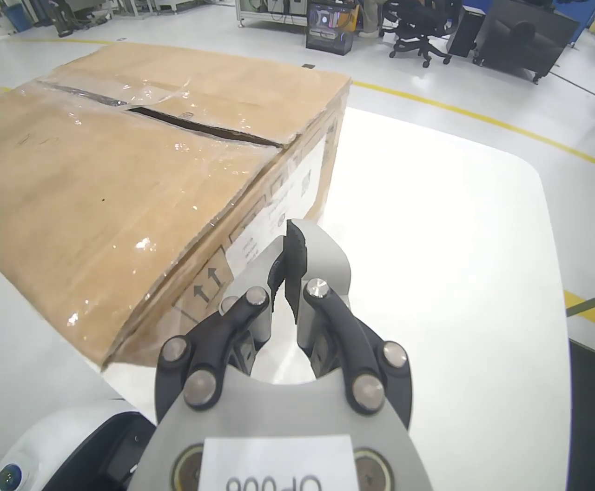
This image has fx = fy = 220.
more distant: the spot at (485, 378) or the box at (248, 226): The spot at (485, 378)
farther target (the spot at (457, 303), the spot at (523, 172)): The spot at (523, 172)
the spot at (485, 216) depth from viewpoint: 31.1 centimeters
